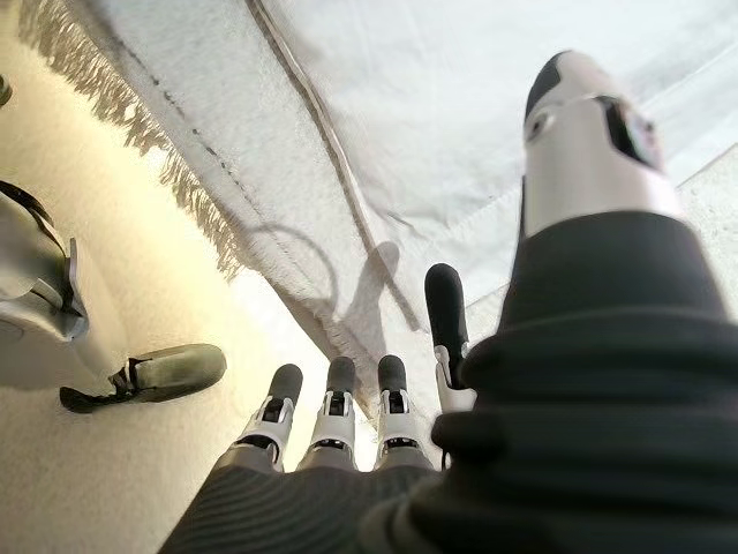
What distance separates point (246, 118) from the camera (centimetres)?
25.8 cm

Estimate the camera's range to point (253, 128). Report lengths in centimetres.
25.8 cm

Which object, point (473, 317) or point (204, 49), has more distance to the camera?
Point (204, 49)

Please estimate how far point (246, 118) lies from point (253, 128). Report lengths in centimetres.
0.9 cm

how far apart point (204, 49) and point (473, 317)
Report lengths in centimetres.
26.6 cm

